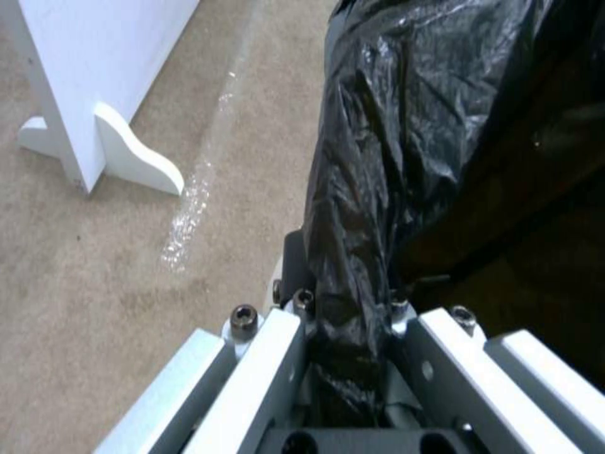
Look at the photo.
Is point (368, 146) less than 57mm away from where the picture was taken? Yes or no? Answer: No.
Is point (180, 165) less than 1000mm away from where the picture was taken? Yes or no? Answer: Yes.
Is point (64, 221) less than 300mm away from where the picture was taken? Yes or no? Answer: No.
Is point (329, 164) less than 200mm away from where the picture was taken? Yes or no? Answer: Yes.
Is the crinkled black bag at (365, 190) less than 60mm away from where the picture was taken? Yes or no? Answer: No.
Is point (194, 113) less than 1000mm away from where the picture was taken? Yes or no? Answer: Yes.
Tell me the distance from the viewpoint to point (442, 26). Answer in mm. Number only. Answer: 108
